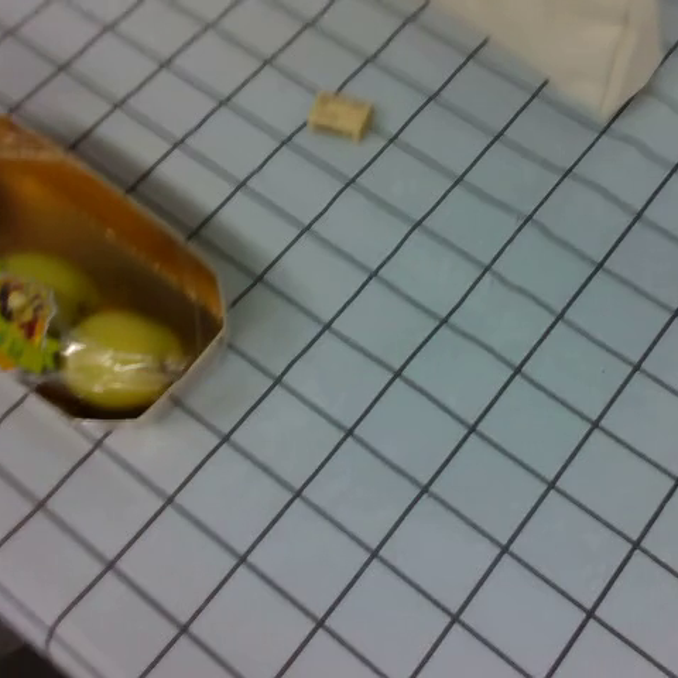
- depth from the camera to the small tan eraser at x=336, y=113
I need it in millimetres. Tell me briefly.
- The depth is 505 millimeters.
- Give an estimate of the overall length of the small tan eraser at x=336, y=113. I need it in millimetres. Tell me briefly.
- My estimate is 35 millimeters.
